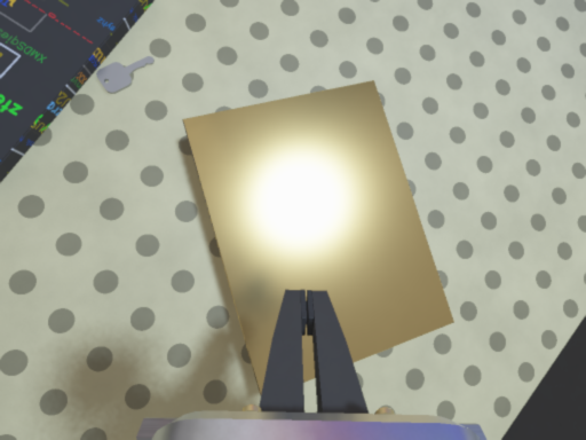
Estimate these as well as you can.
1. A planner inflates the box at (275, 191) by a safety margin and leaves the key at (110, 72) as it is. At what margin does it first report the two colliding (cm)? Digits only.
7.0
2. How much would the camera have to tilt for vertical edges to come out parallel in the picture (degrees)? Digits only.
78
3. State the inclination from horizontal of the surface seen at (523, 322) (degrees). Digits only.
0
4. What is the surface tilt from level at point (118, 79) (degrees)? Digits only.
0
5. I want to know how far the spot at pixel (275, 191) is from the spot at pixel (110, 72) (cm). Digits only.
18.9
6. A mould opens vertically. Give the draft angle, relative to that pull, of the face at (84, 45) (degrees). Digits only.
90
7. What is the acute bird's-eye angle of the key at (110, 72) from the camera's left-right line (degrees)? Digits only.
35
